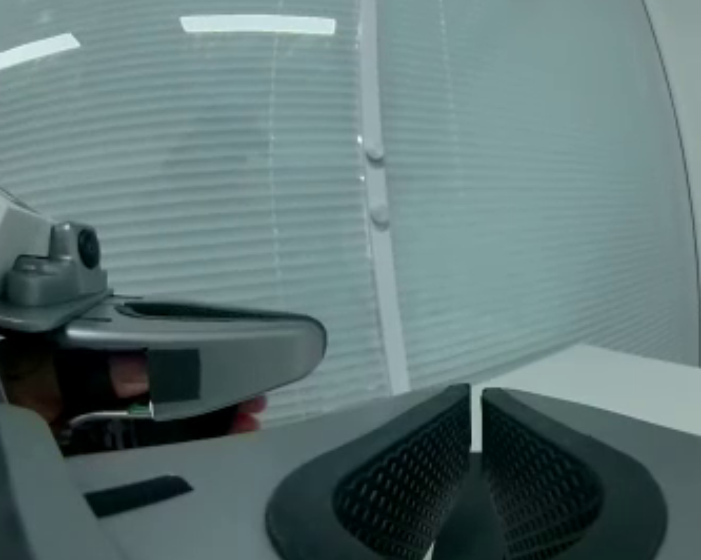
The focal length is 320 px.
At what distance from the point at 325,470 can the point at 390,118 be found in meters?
0.57

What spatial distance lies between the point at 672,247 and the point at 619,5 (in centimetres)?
88.3

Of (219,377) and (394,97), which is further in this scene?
(394,97)

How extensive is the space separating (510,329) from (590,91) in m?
0.66

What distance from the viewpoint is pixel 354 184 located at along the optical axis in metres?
0.54

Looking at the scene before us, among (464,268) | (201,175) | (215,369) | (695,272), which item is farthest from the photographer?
(695,272)

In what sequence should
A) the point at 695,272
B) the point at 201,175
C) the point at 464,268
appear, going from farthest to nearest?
the point at 695,272
the point at 464,268
the point at 201,175

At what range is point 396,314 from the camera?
0.55 metres

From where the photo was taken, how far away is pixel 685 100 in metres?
0.58

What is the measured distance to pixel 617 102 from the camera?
1.889 ft

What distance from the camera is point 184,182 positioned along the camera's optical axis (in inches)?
20.15

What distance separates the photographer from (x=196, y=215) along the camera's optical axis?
51.9cm

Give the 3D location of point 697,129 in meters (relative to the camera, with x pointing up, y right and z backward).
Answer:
(0.502, 1.152, -0.569)

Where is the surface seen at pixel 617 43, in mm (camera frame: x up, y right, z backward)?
(731, 759, -563)

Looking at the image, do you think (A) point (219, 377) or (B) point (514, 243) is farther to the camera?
(B) point (514, 243)

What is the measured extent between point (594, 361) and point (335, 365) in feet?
1.60

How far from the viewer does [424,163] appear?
1.785 feet

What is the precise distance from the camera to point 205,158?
0.51 meters

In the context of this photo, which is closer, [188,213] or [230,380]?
[230,380]

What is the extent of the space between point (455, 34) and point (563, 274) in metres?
0.59

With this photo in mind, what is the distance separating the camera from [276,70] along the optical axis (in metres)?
0.51

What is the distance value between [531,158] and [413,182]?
0.28m

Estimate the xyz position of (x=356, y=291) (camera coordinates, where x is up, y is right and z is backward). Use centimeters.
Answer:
(-1.9, 1.0, -55.1)
